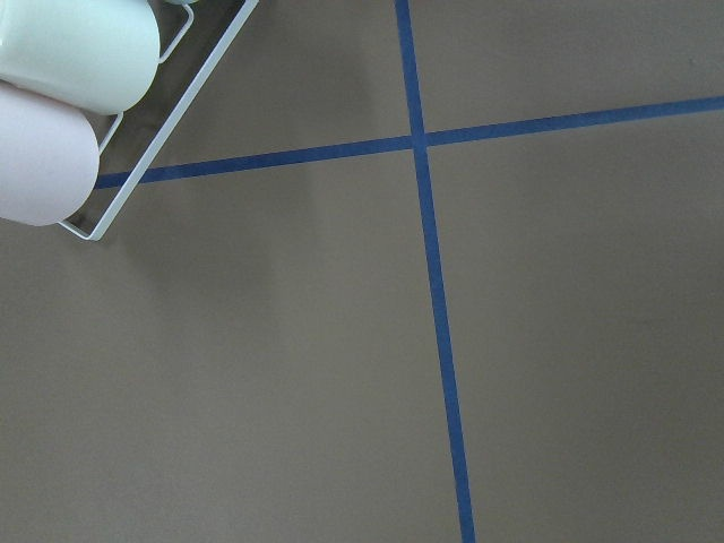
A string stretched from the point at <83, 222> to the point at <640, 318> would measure 41.8 cm.
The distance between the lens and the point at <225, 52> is 38.9 cm.
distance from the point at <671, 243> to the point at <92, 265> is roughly 42.9 cm
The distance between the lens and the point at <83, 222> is 38.9 cm.
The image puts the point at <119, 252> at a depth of 39.2 cm.
